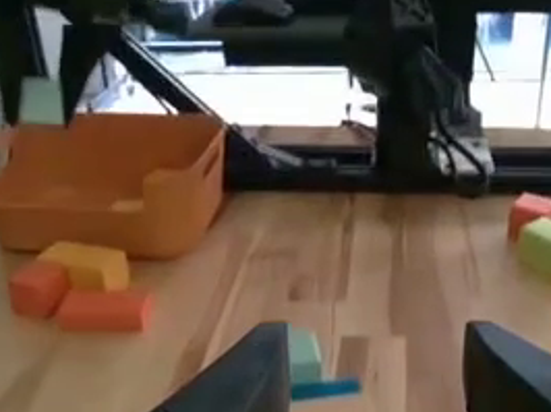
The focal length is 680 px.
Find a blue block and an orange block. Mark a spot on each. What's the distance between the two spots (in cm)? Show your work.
Blue block: pixel (334, 388), depth ≈ 38.4 cm
Orange block: pixel (40, 282), depth ≈ 47.7 cm
Difference in the image plane ≈ 21.3 cm
Depth difference = 47.7 - 38.4 = 9.3 cm
Straight-line distance = √(difference in the image plane² + depth difference²) = √(21.3² + 9.3²) = 23.2 cm
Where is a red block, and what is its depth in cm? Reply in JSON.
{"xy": [531, 208], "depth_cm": 54.9}
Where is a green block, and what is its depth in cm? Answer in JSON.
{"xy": [305, 357], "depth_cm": 39.4}
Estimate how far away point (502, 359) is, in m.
0.09
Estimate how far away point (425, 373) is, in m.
0.42
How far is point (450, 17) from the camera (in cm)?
94.6
